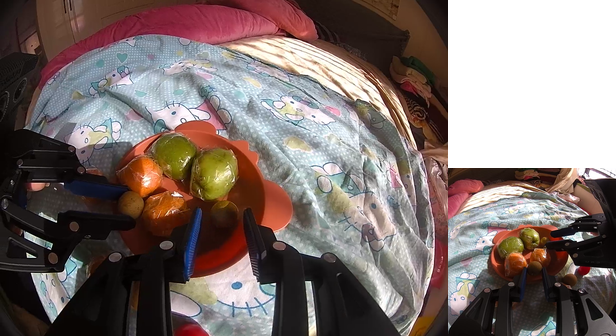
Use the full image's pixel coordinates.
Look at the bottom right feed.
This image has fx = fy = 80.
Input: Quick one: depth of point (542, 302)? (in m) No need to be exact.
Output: The camera is 0.12 metres from point (542, 302).
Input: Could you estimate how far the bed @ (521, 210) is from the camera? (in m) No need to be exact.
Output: That's 0.27 metres.
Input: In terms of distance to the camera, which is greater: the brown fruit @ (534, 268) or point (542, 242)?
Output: The farther one is point (542, 242).
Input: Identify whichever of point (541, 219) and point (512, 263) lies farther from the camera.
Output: Point (541, 219).
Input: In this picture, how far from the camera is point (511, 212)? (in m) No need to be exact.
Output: It's 0.26 metres away.
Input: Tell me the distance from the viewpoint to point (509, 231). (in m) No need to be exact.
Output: It's roughly 0.19 metres from the lens.
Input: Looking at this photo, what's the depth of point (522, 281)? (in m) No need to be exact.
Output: Its depth is about 0.09 metres.
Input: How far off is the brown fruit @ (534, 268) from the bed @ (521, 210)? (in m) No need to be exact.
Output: I get 0.24 metres.
